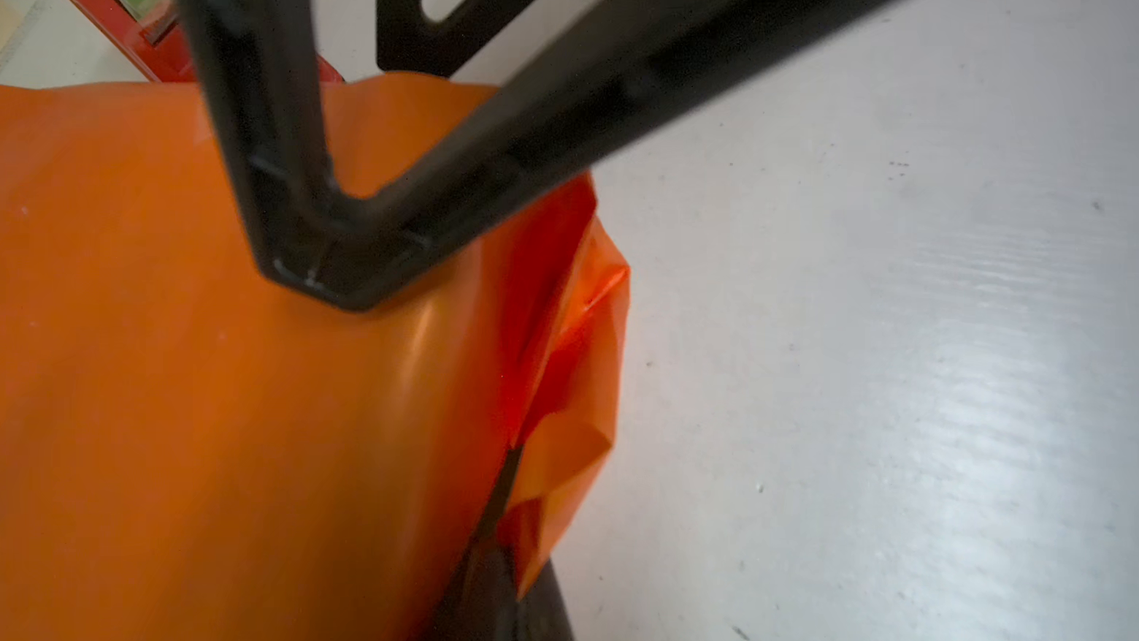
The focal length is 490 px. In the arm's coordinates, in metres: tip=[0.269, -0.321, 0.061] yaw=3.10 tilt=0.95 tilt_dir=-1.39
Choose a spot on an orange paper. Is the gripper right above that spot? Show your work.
Orange paper: at (157, 475)
Going straight down, the gripper lands at: (568, 569)
Error right in the picture ≈ -0.060 m
Error up in the picture ≈ 0.018 m
Picture right, in the arm's axes = (cos(yaw), sin(yaw)) = (cos(3.10), sin(3.10)) = (-0.999, 0.042)
Picture up, in the arm's axes = (-sin(yaw), cos(yaw)) = (-0.042, -0.999)
Move = error right × picture right + error up × picture up = -0.060 × (-0.999, 0.042) + 0.018 × (-0.042, -0.999) = (0.059, -0.021) m
Target = tip + move = (0.269, -0.321) + (0.059, -0.021) = (0.328, -0.342) m
Distance to move = √(0.059² + (-0.021)²) = 0.063 m
Lined up (within 0.02 m)? 0.063 ≥ 0.02, so no
